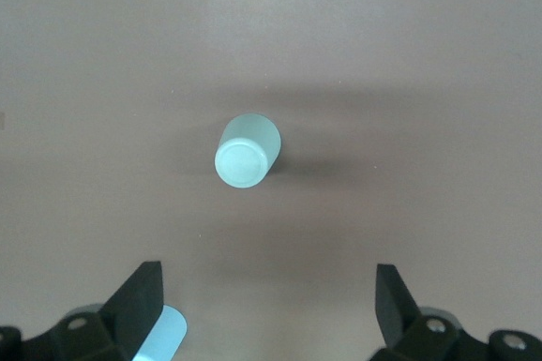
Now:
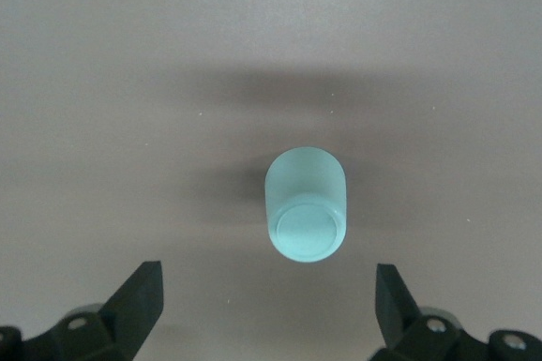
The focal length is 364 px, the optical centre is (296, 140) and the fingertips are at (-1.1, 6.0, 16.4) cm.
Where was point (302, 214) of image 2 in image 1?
[237, 153]
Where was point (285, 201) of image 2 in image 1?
[226, 144]
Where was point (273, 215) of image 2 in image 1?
[218, 155]
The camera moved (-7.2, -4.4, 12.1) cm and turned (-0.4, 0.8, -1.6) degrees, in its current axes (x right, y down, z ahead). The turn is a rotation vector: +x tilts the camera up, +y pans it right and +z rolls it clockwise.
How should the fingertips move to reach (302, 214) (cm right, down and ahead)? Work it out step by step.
In image 1: (237, 153)
Lens distortion: small
Corrected for the turn = (237, 153) rotated by (0.4, -0.8, 1.6) degrees = (231, 149)
Shift in x = 231 - 302 = -71 px
Pixels from centre = 231 - 296 = -65 px
Depth = (focal length × move right - pixels from centre × move ahead) / shift = (364 × (-7.2) - (-65) × 12.1) / (-71) = (-2620.8 - (-786.5)) / (-71) = -1834.3 / (-71) = 25.8 cm
Right of the camera = (x - centre x) × depth / focal length = (302 - 296) × 25.8 / 364 = 0.4 cm
Down from the camera = (y - centre y) × depth / focal length = (214 - 140) × 25.8 / 364 = 5.2 cm
From the fingertips = (right, down, depth) - fingertips = (0.4, 5.2, 25.8) - (-1.1, 6.0, 16.4) = (1.5, -0.8, 9.4) cm
If I closed now, would that point be between the fingertips? no
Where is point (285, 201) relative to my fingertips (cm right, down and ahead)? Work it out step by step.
In image 1: (226, 144)
Lens distortion: small
Corrected for the turn = (226, 144) rotated by (0.4, -0.8, 1.6) degrees = (221, 139)
Shift in x = 221 - 285 = -64 px
Pixels from centre = 221 - 296 = -75 px
Depth = (focal length × move right - pixels from centre × move ahead) / shift = (364 × (-7.2) - (-75) × 12.1) / (-64) = (-2620.8 - (-907.5)) / (-64) = -1713.3 / (-64) = 26.8 cm
Right of the camera = (x - centre x) × depth / focal length = (285 - 296) × 26.8 / 364 = -0.8 cm
Down from the camera = (y - centre y) × depth / focal length = (201 - 140) × 26.8 / 364 = 4.5 cm
From the fingertips = (right, down, depth) - fingertips = (-0.8, 4.5, 26.8) - (-1.1, 6.0, 16.4) = (0.3, -1.5, 10.4) cm
If I closed now, would that point be between the fingertips? no
